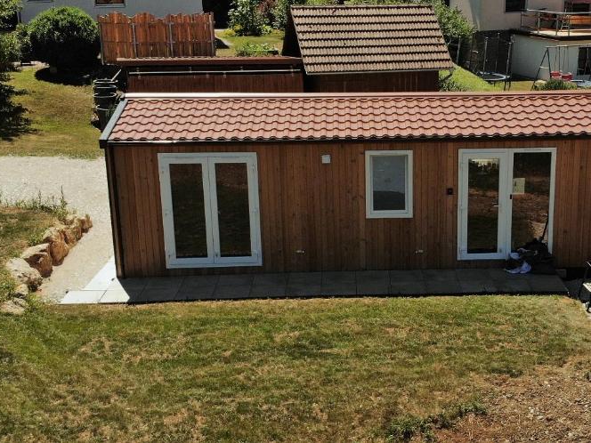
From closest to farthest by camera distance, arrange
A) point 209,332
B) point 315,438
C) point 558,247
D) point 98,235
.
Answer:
point 315,438 → point 209,332 → point 558,247 → point 98,235

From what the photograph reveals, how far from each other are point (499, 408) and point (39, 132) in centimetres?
1964

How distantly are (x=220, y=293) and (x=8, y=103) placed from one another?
1729 centimetres

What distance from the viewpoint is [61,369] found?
1060 centimetres

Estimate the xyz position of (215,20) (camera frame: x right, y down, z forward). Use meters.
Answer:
(-4.33, -11.01, 46.62)

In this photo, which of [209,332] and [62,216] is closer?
[209,332]

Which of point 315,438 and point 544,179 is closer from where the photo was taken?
point 315,438

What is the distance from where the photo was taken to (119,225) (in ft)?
45.2

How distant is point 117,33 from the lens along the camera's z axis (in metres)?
25.2

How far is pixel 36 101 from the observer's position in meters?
28.2

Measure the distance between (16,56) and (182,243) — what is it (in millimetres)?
17501

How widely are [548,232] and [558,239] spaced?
0.20 metres

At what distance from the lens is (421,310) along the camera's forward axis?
1202 cm

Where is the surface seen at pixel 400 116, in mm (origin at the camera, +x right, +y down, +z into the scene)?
(1725, -1740, 13888)

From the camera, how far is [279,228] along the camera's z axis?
13801 mm

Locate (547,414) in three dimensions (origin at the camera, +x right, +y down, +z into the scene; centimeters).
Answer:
(283, 217, 934)

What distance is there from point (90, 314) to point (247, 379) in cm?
322

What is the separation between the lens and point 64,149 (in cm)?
2409

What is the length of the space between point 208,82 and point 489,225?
26.9 ft

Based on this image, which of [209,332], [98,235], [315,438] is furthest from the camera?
[98,235]

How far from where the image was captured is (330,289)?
13.2m

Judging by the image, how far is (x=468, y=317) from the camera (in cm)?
1171

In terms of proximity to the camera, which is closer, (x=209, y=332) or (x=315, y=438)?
(x=315, y=438)
